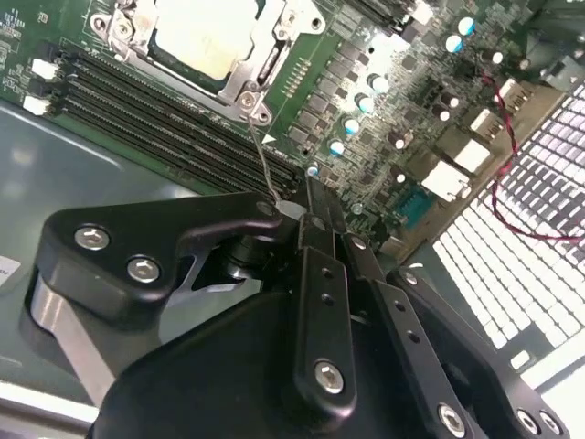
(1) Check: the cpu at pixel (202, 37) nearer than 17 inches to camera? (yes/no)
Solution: Yes
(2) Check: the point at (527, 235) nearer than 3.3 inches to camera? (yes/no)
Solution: No
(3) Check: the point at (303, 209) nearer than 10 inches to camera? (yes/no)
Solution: Yes
